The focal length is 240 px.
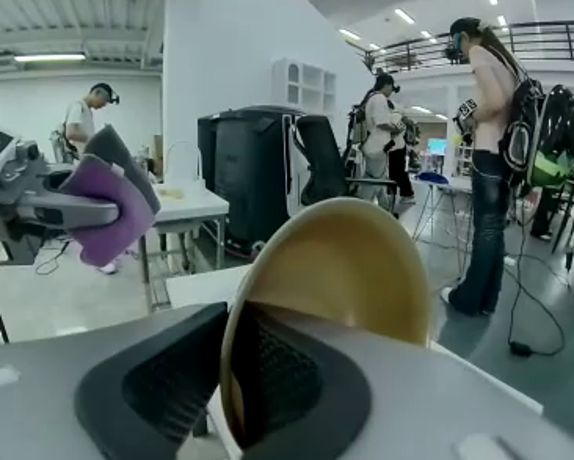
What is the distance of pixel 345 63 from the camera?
3352 millimetres

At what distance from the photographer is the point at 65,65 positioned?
2516 mm

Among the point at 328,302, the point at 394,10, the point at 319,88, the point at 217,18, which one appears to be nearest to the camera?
the point at 328,302

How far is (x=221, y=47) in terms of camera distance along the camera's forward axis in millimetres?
2173

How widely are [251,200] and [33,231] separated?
145.1cm

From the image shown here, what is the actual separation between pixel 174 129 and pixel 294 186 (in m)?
1.03

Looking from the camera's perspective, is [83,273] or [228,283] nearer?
[228,283]

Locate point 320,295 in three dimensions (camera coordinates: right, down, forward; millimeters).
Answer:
(21, 39, 146)

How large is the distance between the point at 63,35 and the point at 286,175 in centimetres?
405.9

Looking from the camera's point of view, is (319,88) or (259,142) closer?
(259,142)

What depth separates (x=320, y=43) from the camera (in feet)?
9.72

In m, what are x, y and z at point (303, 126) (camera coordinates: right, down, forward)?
(0.124, -0.653, 1.442)

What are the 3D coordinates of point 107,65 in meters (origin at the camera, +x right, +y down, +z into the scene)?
(-3.315, -3.091, 2.977)

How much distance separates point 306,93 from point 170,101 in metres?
2.06

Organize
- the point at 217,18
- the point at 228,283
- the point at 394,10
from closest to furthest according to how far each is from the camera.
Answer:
the point at 228,283, the point at 217,18, the point at 394,10

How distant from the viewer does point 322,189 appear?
1.55m

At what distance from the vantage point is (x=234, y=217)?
1687mm

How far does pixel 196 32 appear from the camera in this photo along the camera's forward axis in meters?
1.40

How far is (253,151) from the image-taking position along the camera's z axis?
1.51 metres

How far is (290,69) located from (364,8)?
5.53 m

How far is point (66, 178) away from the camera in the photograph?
7.54 inches

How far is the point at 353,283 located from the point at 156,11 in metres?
3.39

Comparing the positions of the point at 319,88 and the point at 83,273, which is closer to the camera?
the point at 83,273
